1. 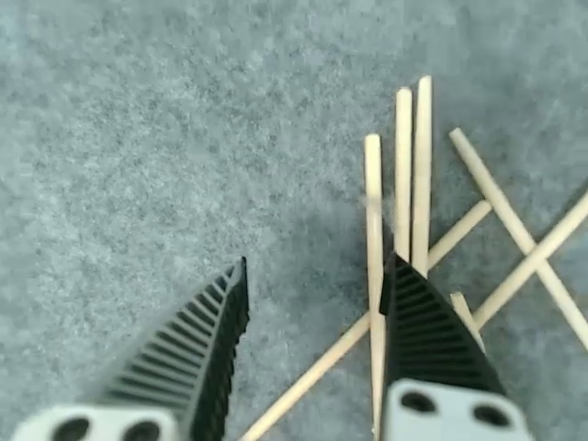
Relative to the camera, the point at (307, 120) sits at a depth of 16.7 cm.
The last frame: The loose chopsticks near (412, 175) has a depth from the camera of 16.9 cm.
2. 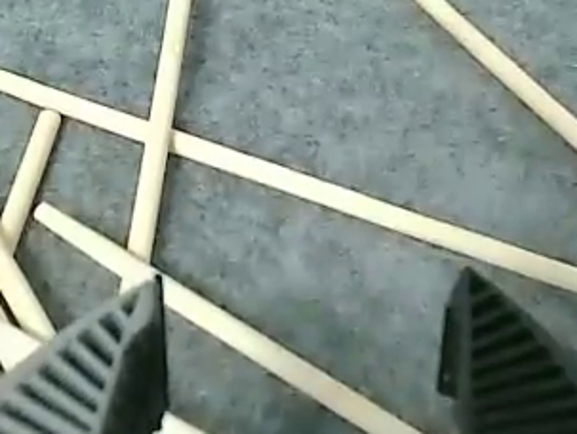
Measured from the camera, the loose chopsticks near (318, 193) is 16.9 cm away.
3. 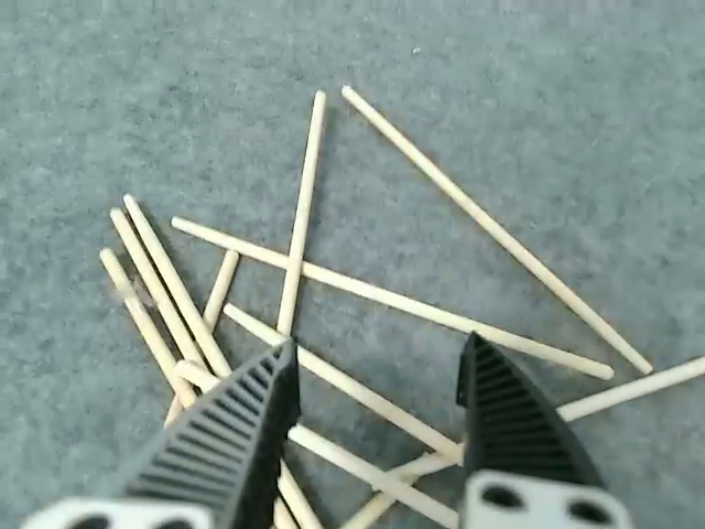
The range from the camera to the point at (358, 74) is 19.3 cm.
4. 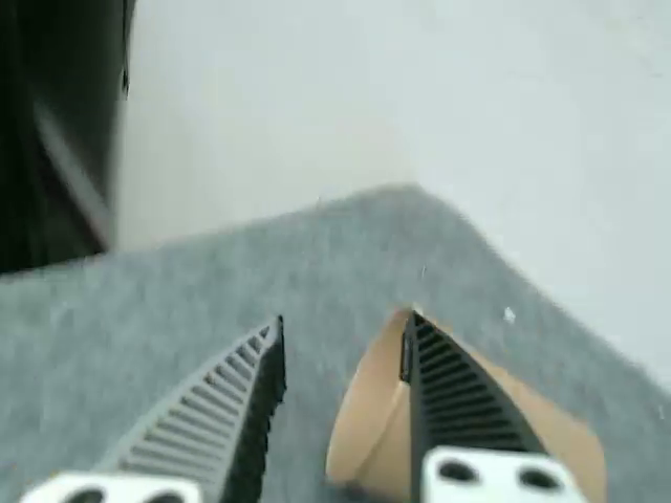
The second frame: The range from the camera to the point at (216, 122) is 17.0 cm.
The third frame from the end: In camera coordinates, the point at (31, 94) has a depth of 16.8 cm.
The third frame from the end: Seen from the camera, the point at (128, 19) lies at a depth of 17.4 cm.
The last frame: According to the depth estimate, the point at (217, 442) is 8.3 cm from the camera.
